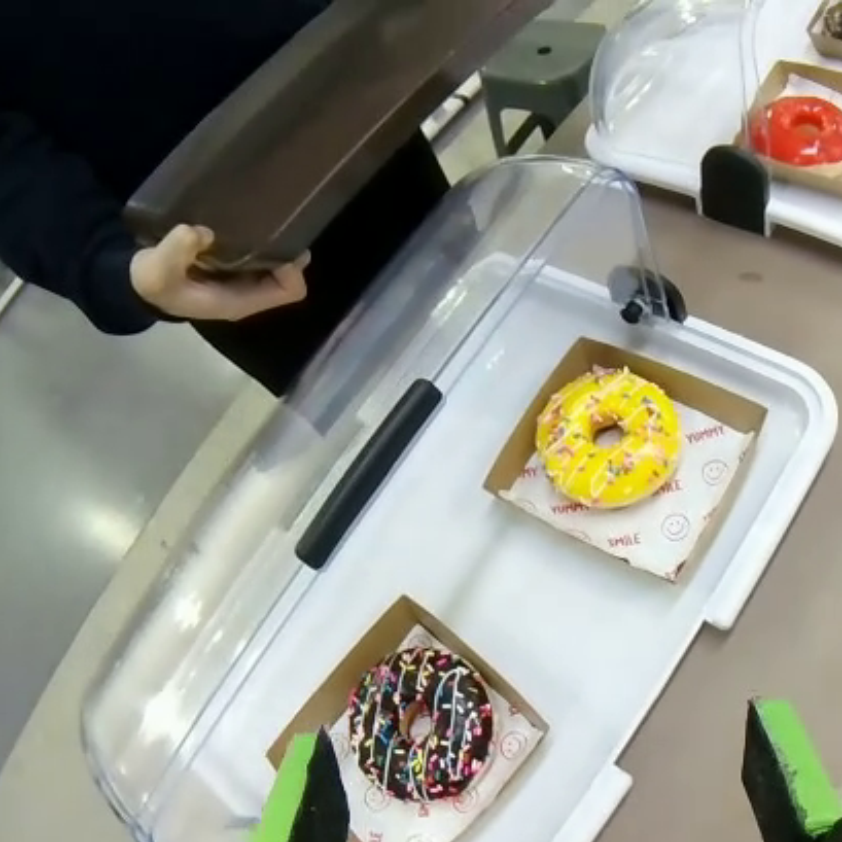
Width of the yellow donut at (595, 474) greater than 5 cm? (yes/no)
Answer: yes
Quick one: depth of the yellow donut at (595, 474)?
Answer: Estimated at 45.6 cm.
